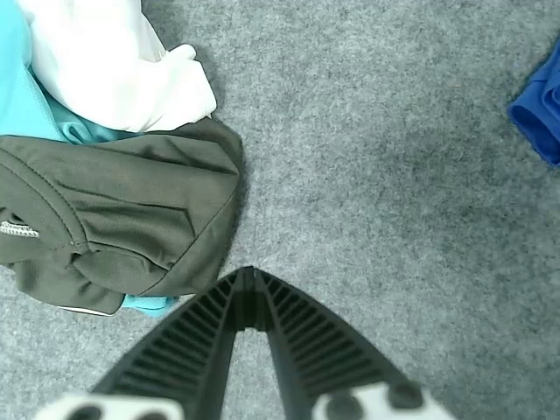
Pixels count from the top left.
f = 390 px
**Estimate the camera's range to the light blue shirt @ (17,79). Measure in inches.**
The light blue shirt @ (17,79) appears at a camera distance of 8.0 in.

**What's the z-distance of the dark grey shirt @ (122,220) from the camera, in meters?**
In camera coordinates, the dark grey shirt @ (122,220) has a depth of 0.212 m.

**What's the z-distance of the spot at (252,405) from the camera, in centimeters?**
The spot at (252,405) has a depth from the camera of 24.7 cm.

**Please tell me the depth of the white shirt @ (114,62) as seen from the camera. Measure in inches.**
The distance between the lens and the white shirt @ (114,62) is 8.5 in.

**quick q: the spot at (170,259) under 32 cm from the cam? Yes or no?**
Yes

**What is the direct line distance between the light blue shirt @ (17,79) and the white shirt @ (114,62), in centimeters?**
Straight-line distance, the light blue shirt @ (17,79) to the white shirt @ (114,62): 4.8 cm.

